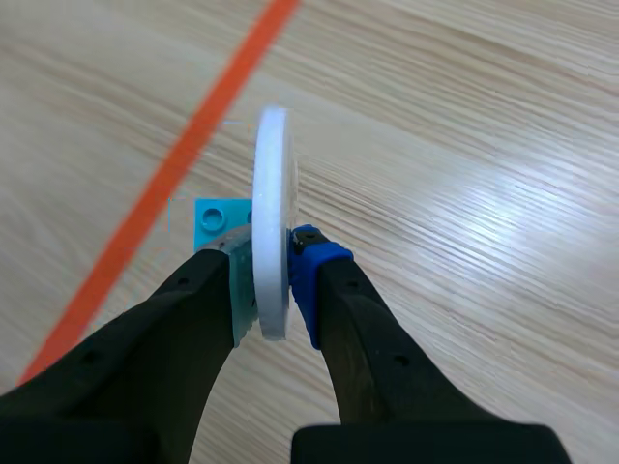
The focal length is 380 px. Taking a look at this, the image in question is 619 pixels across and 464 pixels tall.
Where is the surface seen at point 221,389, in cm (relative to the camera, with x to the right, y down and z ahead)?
(-5.3, 8.9, 21.1)

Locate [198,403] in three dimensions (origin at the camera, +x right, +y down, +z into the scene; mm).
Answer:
(-28, 42, 91)

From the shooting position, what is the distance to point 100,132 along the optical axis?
0.26m

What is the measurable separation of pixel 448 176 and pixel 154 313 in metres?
0.19

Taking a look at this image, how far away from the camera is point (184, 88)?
264 mm

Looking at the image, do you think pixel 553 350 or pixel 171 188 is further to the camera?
pixel 171 188

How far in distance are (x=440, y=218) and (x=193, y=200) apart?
6.00 inches

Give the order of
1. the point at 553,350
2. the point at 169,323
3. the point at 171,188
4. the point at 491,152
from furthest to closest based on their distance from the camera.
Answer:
the point at 171,188, the point at 491,152, the point at 553,350, the point at 169,323

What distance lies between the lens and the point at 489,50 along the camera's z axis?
24.2cm

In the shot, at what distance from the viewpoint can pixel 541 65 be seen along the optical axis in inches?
9.24

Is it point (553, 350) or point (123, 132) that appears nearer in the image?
point (553, 350)

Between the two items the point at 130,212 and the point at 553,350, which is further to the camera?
the point at 130,212

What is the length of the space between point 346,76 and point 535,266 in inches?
6.44

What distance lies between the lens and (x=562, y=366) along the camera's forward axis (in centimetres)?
19.3

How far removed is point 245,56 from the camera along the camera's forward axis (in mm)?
264

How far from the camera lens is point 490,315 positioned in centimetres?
20.3

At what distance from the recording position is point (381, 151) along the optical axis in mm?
234

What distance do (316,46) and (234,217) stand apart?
0.559ft

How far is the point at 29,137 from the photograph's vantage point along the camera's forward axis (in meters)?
0.27

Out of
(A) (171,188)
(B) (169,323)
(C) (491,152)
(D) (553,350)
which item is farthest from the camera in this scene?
(A) (171,188)

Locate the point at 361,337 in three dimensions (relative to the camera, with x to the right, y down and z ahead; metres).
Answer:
(0.009, 0.020, 0.071)

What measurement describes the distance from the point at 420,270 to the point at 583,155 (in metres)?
0.12
